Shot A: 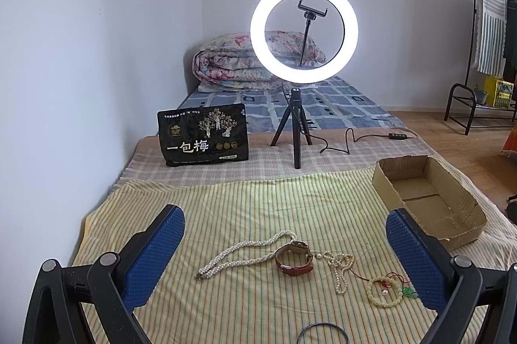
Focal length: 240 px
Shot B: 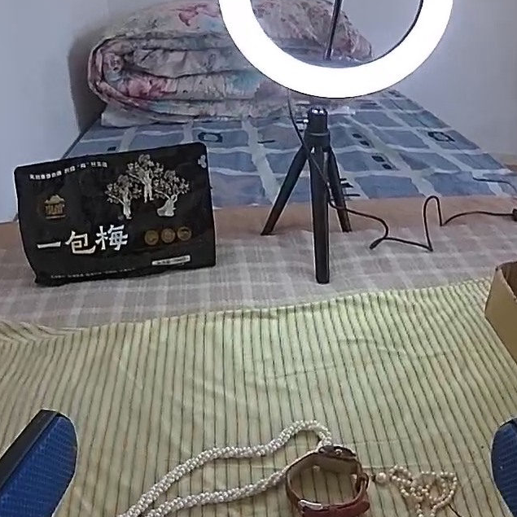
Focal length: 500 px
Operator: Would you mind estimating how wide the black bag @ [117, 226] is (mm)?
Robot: Roughly 145 millimetres.
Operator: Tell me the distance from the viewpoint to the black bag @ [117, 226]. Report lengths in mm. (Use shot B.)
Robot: Roughly 567 millimetres.
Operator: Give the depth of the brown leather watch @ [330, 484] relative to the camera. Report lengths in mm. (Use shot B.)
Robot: Roughly 352 millimetres.
